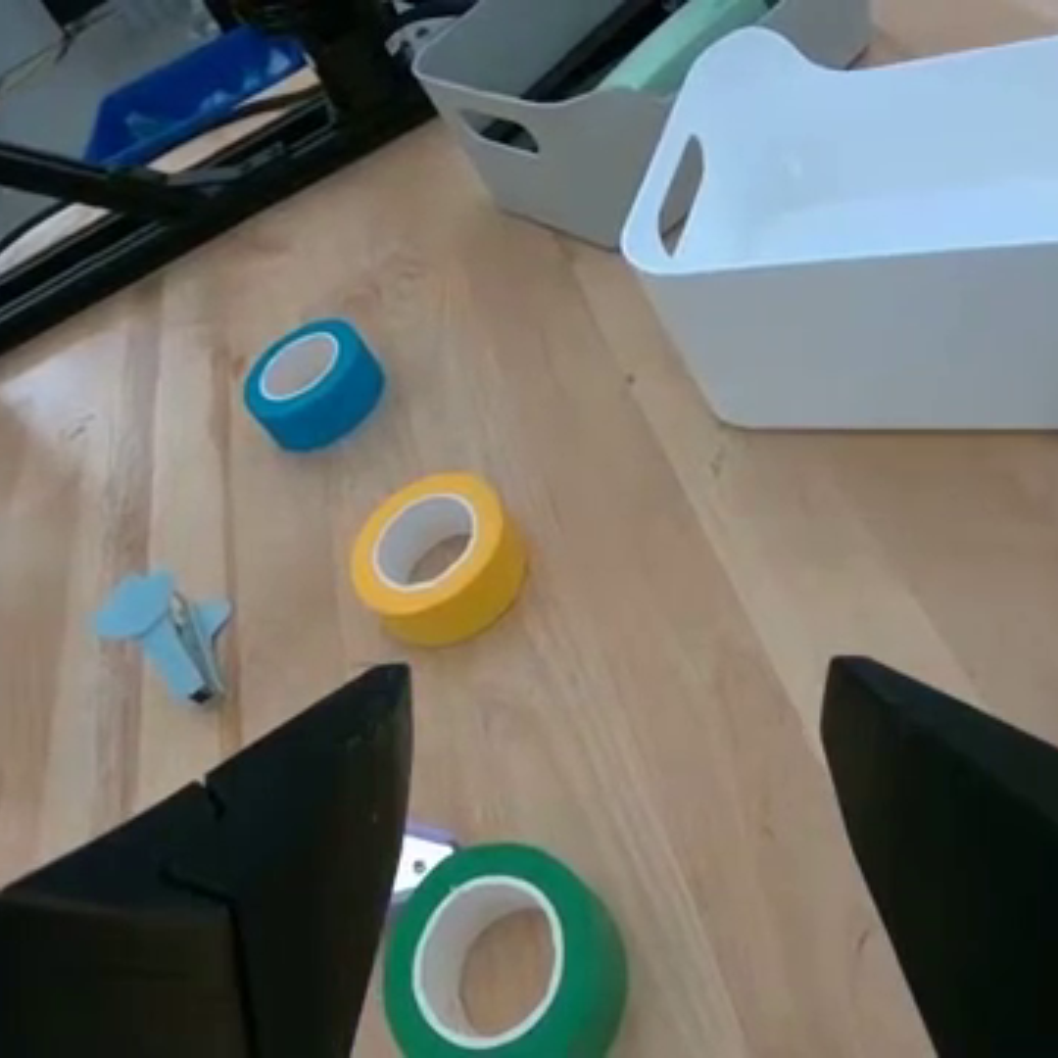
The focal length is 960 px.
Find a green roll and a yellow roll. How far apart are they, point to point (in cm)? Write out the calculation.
Green roll: pixel (492, 883), depth ≈ 25.8 cm
Yellow roll: pixel (439, 612), depth ≈ 32.9 cm
Difference across the image ≈ 7.1 cm
Depth difference = 32.9 - 25.8 = 7.1 cm
Total distance = √(difference across the image² + depth difference²) = √(7.1² + 7.1²) = 10.0 cm
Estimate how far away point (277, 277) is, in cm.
55.8
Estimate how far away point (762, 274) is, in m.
0.278
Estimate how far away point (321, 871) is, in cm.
7.3
